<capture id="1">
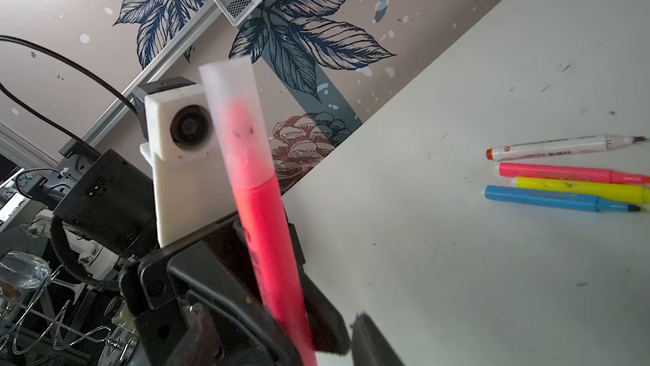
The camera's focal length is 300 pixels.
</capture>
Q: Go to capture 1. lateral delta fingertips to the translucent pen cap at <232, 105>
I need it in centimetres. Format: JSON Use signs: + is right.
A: {"right_cm": -1.3}
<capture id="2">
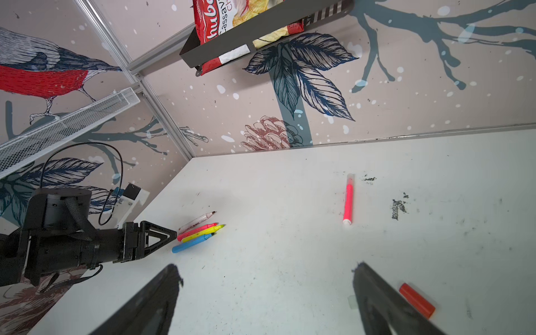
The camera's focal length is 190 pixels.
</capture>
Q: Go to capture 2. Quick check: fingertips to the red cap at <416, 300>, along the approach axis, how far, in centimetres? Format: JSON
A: {"result_cm": 8.6}
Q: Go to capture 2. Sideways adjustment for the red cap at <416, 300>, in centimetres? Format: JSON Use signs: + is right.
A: {"right_cm": 20.4}
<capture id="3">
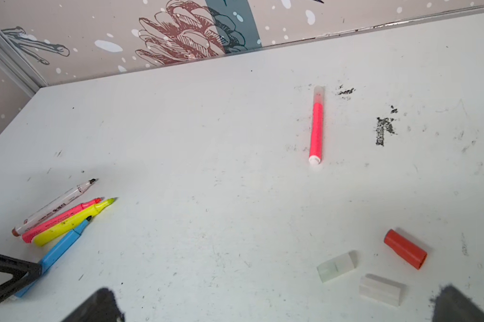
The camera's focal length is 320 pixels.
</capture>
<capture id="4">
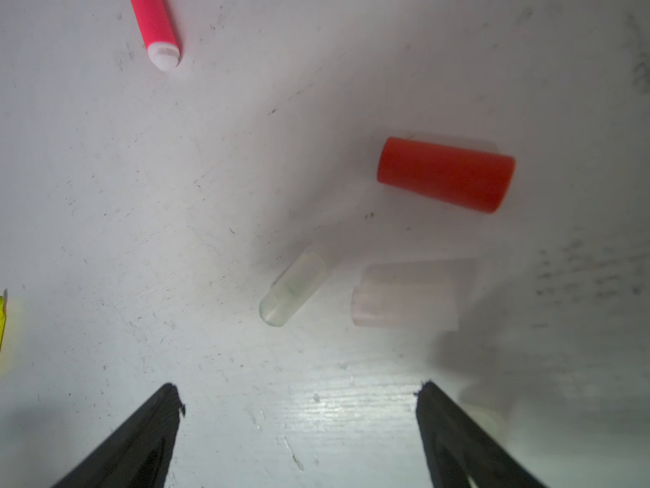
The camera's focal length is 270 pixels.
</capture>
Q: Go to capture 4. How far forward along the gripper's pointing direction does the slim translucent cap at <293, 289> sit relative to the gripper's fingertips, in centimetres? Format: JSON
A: {"result_cm": 4.5}
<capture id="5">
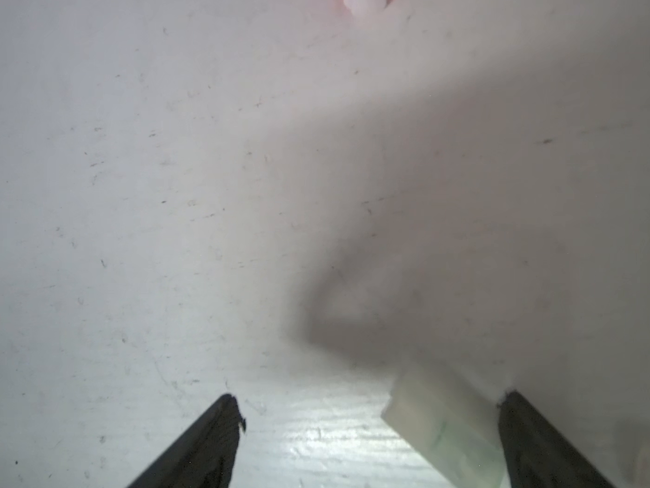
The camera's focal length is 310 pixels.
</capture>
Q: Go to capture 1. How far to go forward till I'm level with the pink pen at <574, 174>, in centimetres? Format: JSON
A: {"result_cm": 19.7}
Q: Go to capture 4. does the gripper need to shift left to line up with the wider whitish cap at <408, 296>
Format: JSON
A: {"result": false}
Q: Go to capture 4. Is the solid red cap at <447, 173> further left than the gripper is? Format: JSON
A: {"result": false}
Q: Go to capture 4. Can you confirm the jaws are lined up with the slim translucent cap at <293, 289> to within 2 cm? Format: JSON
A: {"result": true}
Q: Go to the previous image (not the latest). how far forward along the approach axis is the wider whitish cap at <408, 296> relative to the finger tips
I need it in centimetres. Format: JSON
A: {"result_cm": 2.5}
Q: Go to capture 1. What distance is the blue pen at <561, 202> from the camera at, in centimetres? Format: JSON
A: {"result_cm": 29.4}
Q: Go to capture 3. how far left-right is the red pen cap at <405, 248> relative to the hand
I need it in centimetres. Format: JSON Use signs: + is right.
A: {"right_cm": 12.8}
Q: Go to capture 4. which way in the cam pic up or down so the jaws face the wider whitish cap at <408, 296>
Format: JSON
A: {"result": "up"}
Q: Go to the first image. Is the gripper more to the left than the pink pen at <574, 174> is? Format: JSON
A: {"result": true}
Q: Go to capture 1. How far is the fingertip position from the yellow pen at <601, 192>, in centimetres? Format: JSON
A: {"result_cm": 35.2}
